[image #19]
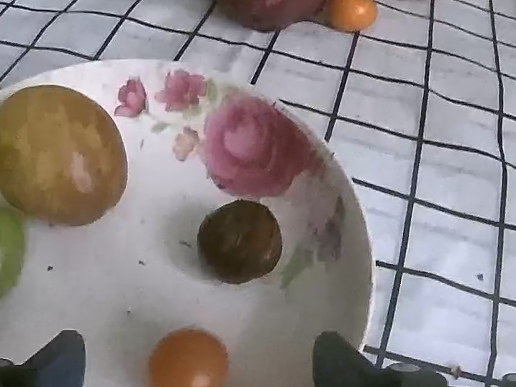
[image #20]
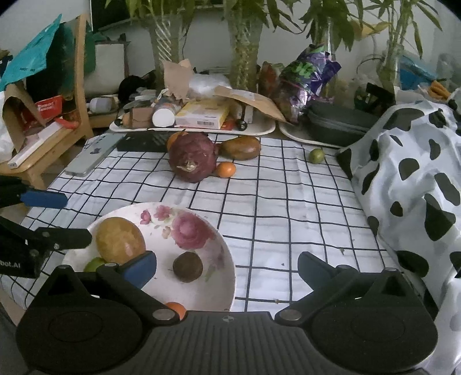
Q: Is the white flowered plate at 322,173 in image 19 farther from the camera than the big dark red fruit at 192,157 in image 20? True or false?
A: false
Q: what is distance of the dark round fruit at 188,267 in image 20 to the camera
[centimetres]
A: roughly 20.8 centimeters
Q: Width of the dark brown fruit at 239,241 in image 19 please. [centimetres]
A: roughly 3.1 centimeters
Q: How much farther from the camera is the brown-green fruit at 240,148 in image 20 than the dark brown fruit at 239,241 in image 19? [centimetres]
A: 17.8 centimeters
